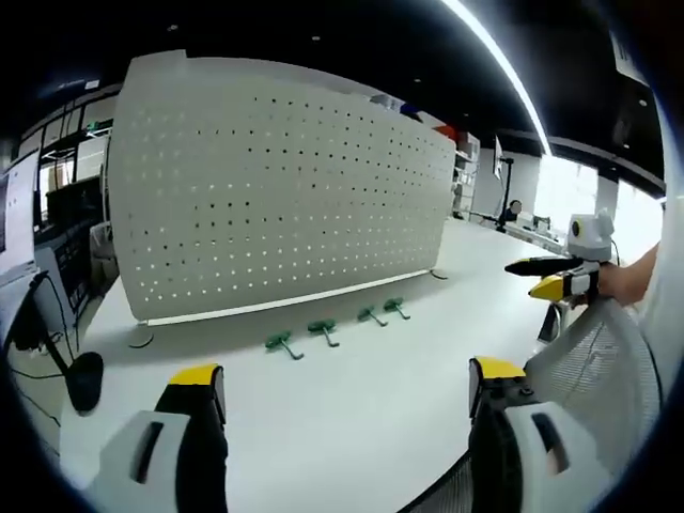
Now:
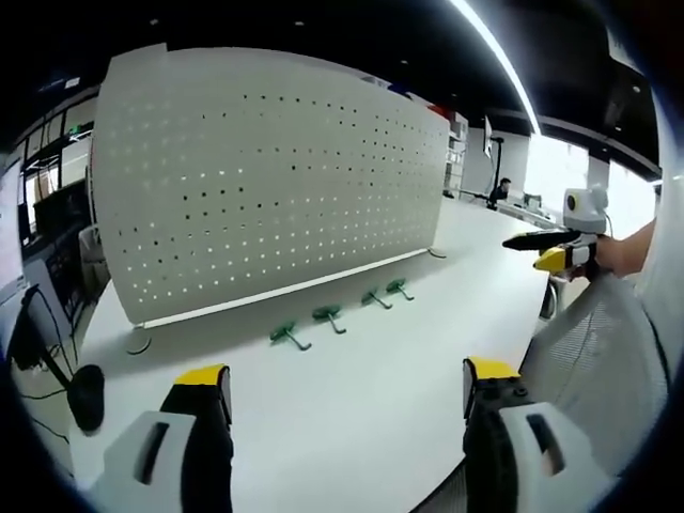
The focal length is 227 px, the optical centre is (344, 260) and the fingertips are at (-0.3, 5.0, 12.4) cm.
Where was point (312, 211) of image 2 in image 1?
[315, 228]
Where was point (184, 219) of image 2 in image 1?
[193, 227]
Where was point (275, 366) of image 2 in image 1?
[269, 373]
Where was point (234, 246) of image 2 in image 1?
[238, 256]
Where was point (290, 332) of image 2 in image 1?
[285, 341]
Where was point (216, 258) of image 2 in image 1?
[220, 266]
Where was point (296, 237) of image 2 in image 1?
[298, 252]
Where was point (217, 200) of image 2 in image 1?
[225, 212]
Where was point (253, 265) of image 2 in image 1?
[256, 276]
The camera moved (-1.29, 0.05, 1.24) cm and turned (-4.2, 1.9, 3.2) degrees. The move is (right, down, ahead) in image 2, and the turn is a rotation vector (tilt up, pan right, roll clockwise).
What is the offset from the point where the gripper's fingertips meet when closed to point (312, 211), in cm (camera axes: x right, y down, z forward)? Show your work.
Same point in image 1: (315, 228)
Lens distortion: small
With the camera's turn undone = (315, 228) rotated by (4.2, -1.9, -3.2) degrees = (305, 213)
Shift in x = 305 - 312 = -7 px, too small to triangulate
Depth by eye ≈ 35.1 cm
Right of the camera ≈ -5.1 cm
Down from the camera ≈ -7.9 cm
From the fingertips = (right, down, depth) - fingertips = (-5.1, -7.9, 35.1) - (-0.3, 5.0, 12.4) = (-4.8, -12.9, 22.7) cm
Between the fingers? no
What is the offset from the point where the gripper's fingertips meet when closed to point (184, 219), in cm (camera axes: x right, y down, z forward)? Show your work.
Same point in image 1: (193, 227)
Lens distortion: too large to triangulate
Depth by eye ≈ 23.6 cm
Right of the camera ≈ -20.8 cm
Down from the camera ≈ -5.4 cm
From the fingertips = (right, down, depth) - fingertips = (-20.8, -5.4, 23.6) - (-0.3, 5.0, 12.4) = (-20.5, -10.4, 11.2) cm
Between the fingers? no
